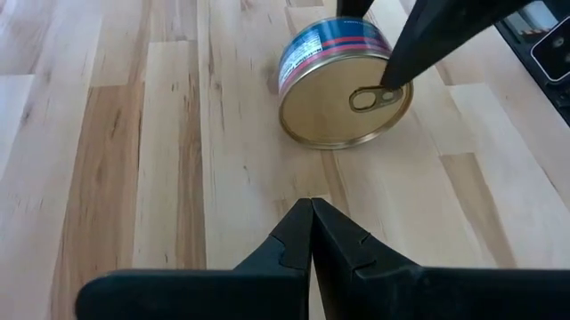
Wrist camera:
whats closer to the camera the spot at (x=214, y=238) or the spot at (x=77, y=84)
spot at (x=214, y=238)
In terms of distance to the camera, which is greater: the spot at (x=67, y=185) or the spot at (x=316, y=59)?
spot at (x=67, y=185)
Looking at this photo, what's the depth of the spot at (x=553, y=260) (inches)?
7.7
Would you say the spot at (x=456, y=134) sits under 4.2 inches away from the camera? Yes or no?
no
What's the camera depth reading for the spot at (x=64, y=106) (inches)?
8.7
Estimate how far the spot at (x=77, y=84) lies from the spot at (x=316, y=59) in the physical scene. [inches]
7.9
